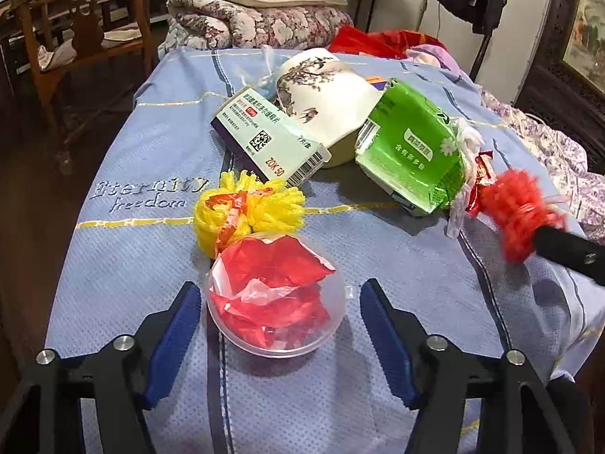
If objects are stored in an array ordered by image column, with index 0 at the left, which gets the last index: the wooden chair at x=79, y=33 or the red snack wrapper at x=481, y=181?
the red snack wrapper

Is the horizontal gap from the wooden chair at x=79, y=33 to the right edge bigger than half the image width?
yes

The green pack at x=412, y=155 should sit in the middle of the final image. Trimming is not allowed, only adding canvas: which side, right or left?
right

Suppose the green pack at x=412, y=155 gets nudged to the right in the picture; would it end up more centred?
no

